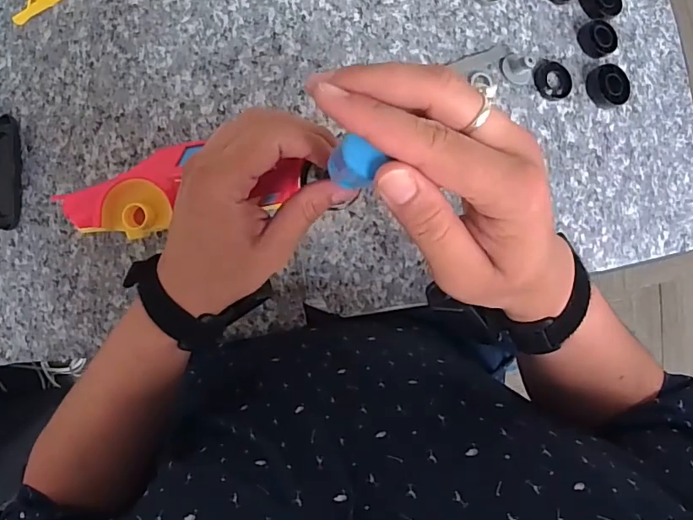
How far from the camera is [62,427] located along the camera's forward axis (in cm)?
32.6

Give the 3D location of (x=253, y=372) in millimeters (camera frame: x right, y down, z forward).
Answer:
(-73, 88, 397)

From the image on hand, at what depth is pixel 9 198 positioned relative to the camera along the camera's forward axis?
0.42 metres

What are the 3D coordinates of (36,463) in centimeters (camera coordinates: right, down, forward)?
(-24.1, 16.1, 33.0)

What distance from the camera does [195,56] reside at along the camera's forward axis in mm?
443

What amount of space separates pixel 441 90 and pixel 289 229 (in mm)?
135

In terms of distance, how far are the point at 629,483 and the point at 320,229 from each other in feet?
1.09

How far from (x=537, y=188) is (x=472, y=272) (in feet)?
0.16

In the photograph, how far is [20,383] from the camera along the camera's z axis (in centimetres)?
100.6

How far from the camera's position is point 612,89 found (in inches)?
18.76

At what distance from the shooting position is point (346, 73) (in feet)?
0.71

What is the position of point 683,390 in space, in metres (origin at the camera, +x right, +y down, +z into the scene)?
(0.281, 0.111, 0.356)

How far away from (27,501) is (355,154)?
352mm

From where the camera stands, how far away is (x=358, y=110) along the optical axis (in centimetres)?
20.5

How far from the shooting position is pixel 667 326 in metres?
1.27

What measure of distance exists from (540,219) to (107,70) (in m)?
0.41

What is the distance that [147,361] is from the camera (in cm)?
32.5
